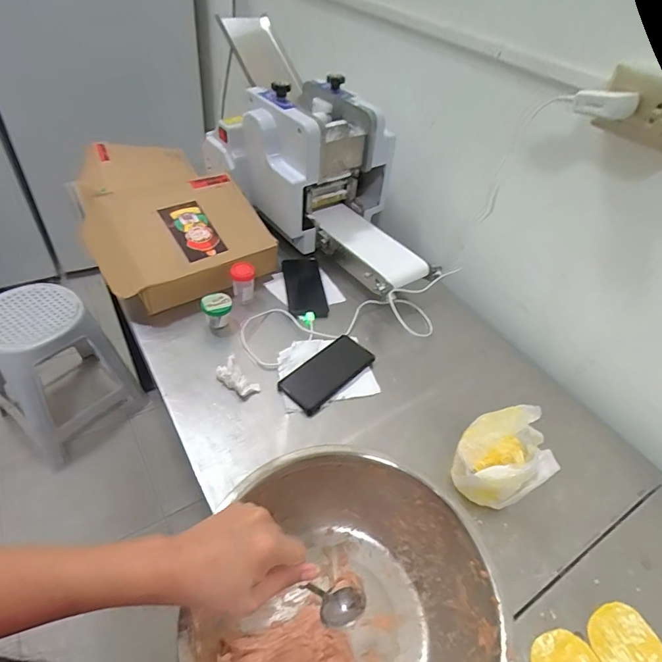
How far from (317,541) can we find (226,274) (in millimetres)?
465

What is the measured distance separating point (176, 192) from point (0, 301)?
2.564 ft

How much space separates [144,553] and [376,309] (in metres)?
0.61

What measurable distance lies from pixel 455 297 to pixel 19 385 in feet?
3.99

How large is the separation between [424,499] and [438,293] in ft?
1.46

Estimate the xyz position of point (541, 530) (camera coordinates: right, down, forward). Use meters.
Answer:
(0.279, 0.264, 0.574)

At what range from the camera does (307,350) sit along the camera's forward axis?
2.437ft

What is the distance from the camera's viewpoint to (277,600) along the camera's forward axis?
1.595 feet

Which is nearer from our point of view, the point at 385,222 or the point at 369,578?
the point at 369,578

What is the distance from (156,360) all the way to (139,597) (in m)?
0.46

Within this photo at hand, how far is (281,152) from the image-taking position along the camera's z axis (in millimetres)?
831

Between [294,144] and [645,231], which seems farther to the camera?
[294,144]

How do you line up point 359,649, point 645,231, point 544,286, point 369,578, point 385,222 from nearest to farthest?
point 359,649, point 369,578, point 645,231, point 544,286, point 385,222

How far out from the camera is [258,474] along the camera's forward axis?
1.524ft

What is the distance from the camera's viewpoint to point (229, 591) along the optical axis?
31.8cm

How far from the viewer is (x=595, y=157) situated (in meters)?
0.62

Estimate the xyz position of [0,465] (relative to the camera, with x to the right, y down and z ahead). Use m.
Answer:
(-1.001, 0.408, 1.313)

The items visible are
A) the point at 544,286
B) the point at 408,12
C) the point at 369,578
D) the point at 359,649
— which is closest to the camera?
the point at 359,649

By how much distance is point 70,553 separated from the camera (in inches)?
12.51

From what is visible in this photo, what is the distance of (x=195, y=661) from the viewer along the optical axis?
0.35 meters

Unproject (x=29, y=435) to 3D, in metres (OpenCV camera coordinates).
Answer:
(-0.929, 0.321, 1.336)

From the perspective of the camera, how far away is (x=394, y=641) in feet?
1.54

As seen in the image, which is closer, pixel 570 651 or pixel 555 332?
pixel 570 651
